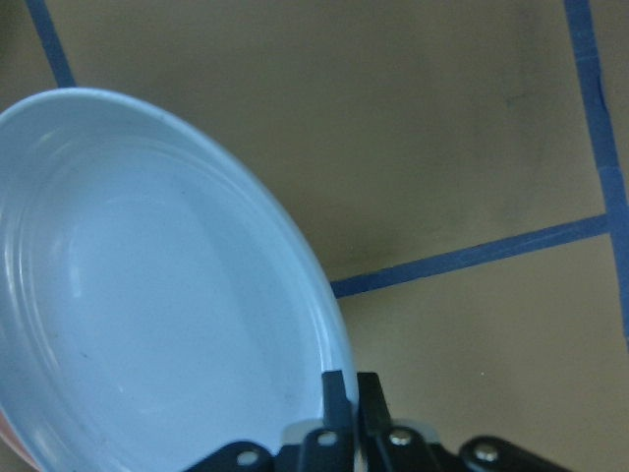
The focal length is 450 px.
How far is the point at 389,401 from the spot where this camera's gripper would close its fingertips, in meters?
0.102

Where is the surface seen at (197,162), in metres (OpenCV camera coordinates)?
(-0.053, -0.030, 0.197)

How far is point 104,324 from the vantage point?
0.227m

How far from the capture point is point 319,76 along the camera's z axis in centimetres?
21.7

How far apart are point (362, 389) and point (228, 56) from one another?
166 millimetres

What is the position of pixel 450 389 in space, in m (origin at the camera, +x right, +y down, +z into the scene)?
(0.071, 0.085, 0.246)

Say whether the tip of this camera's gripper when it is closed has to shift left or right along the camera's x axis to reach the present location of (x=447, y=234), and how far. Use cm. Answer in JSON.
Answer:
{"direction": "right", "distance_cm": 5.3}

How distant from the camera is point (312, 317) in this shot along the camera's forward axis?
0.193 metres

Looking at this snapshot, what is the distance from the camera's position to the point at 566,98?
20.6 cm

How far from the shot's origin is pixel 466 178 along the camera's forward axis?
0.721 feet

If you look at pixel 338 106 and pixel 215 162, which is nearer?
pixel 215 162

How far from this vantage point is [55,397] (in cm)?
23.1

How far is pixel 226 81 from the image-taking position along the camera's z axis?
0.731ft

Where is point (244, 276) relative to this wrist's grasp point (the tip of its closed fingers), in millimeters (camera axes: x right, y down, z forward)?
(-46, -40, 52)

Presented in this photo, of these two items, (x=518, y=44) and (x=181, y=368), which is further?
(x=181, y=368)

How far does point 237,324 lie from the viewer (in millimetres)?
215

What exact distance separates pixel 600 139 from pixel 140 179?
21.2 centimetres

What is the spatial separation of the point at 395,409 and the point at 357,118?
15.9cm

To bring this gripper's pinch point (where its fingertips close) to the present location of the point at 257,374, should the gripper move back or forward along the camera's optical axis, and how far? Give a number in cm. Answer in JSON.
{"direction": "forward", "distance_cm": 5.6}

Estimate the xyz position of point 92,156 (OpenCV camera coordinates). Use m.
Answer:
(-0.100, -0.034, 0.200)

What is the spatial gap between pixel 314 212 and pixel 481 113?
0.303ft

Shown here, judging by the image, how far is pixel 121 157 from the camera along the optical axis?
200 millimetres

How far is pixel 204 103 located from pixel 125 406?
0.523ft

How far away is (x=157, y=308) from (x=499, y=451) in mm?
167
